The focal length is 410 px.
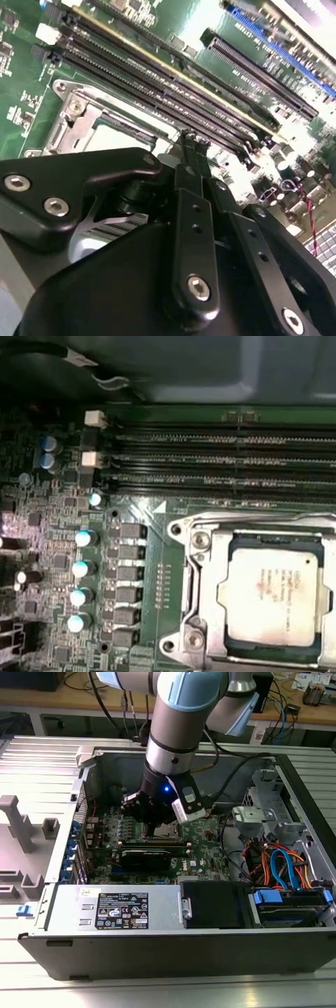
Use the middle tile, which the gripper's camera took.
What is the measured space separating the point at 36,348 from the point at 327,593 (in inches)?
6.23

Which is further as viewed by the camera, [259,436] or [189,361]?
[259,436]

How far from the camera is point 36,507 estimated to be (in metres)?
0.216

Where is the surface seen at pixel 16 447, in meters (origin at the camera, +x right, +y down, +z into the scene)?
(-0.080, -0.030, 0.223)

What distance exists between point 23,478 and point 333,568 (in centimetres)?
15.9

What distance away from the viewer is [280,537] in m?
0.190

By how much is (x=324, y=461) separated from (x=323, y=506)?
0.069 feet

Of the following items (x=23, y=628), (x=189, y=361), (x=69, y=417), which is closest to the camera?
(x=189, y=361)

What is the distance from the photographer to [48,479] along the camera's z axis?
21.7 cm

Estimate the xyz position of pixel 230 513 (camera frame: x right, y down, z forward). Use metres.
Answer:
(0.030, 0.005, 0.197)

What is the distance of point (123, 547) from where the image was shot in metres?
0.197

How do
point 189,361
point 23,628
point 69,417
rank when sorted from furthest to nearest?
point 69,417
point 23,628
point 189,361

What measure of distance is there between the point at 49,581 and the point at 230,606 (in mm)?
92

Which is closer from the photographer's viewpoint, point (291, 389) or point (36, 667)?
point (291, 389)

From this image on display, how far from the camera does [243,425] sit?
196mm

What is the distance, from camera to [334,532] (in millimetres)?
184

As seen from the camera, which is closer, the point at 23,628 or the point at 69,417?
the point at 23,628

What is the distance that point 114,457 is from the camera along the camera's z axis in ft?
0.676

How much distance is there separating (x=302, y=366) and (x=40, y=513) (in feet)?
0.470

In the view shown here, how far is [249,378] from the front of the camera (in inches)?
7.14

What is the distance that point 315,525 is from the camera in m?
0.187

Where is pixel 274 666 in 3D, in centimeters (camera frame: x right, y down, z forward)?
(4.8, 7.3, 18.1)
